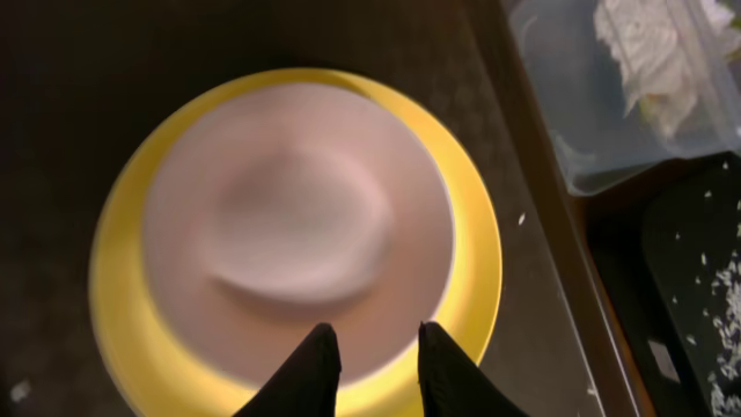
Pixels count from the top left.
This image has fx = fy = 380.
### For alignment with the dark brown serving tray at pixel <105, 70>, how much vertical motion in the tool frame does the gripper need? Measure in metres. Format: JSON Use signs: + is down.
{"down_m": -0.054}

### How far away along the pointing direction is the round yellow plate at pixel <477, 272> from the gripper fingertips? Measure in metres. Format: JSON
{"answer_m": 0.095}

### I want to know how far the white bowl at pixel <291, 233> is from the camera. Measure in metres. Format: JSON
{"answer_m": 0.191}

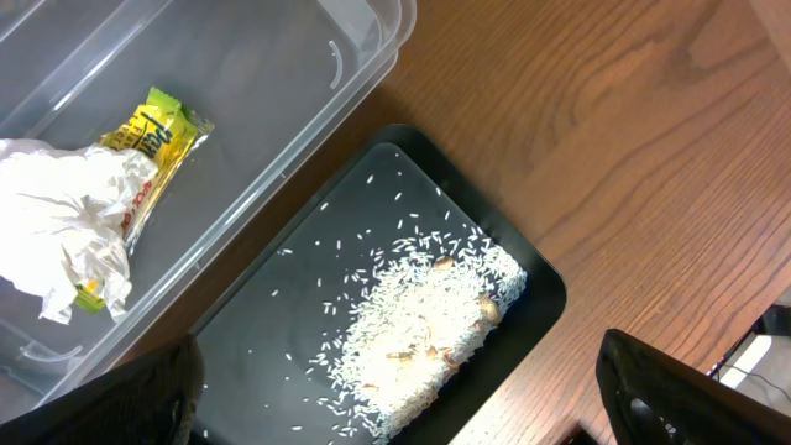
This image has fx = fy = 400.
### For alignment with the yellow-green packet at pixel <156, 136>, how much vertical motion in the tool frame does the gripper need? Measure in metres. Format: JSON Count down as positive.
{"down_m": -0.018}

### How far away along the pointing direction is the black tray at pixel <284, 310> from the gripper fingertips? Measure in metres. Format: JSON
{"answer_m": 0.162}

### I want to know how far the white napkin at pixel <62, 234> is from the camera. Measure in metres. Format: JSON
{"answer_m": 0.216}

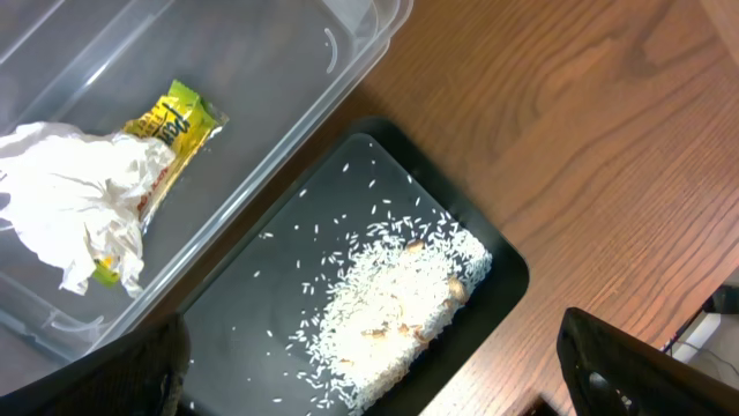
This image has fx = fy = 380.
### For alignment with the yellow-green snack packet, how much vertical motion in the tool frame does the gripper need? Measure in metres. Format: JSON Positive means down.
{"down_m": -0.020}

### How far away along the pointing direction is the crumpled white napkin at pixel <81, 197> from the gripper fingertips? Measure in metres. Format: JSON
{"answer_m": 0.129}

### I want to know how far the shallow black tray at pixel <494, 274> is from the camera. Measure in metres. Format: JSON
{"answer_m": 0.322}

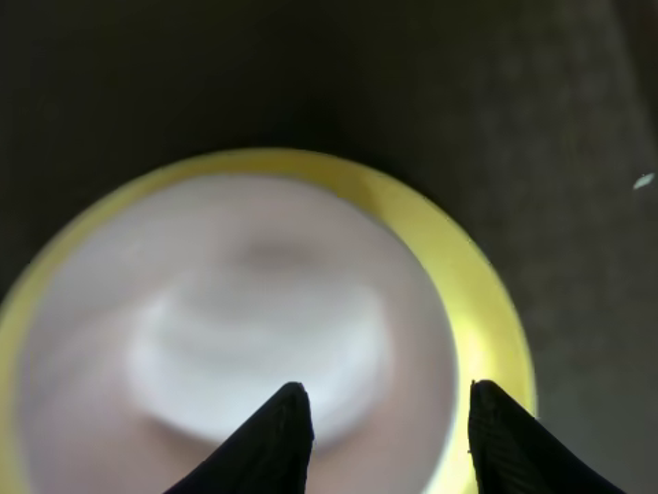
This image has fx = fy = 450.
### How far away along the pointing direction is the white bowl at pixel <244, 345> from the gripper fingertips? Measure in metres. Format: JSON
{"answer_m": 0.065}

